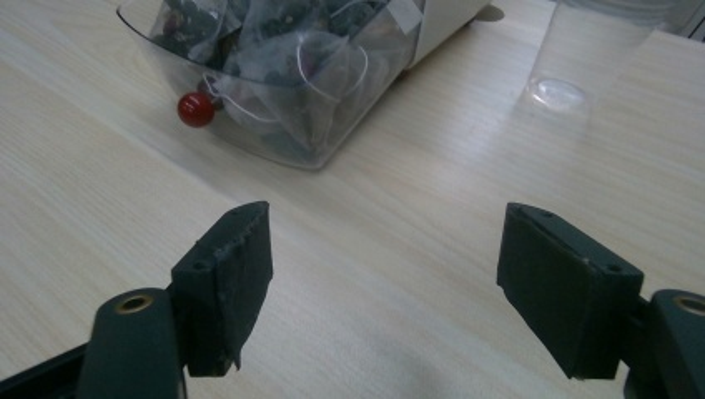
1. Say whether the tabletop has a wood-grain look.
Yes, the tabletop has a light wood-grain look.
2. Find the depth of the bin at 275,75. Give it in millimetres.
166
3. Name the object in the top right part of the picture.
It is a clear, see-through cup or similar container.
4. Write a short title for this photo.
Gripper over a wooden tabletop
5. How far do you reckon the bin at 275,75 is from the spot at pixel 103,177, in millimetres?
108
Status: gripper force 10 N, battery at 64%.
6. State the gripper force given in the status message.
The gripper force is 10 N.
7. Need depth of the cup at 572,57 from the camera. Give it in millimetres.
225
